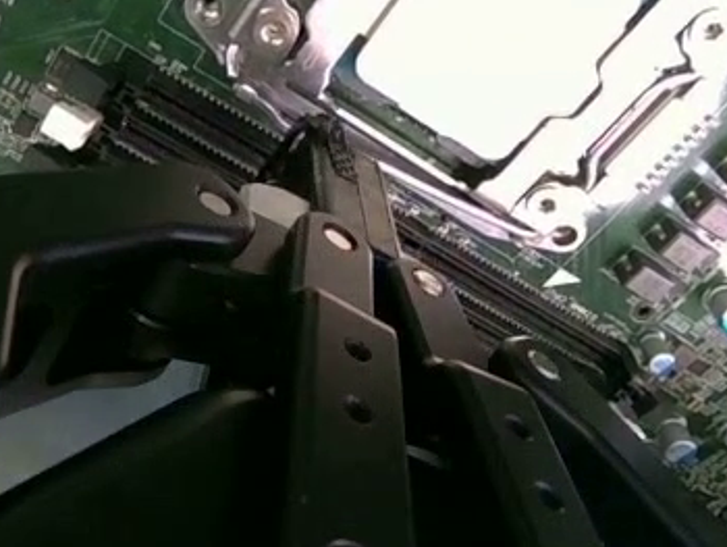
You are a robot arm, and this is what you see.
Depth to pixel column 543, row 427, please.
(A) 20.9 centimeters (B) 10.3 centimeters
B
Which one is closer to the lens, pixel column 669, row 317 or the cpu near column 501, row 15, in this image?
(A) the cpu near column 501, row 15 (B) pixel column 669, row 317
A
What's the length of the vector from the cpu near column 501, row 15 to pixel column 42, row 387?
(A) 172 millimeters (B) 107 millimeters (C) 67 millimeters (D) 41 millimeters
B
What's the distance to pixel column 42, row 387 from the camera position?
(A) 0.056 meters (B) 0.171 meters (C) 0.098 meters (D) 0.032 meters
C
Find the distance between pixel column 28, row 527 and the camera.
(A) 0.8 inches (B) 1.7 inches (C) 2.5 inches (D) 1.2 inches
C
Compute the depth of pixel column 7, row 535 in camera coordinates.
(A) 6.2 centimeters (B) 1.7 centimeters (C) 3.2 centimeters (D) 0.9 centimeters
A
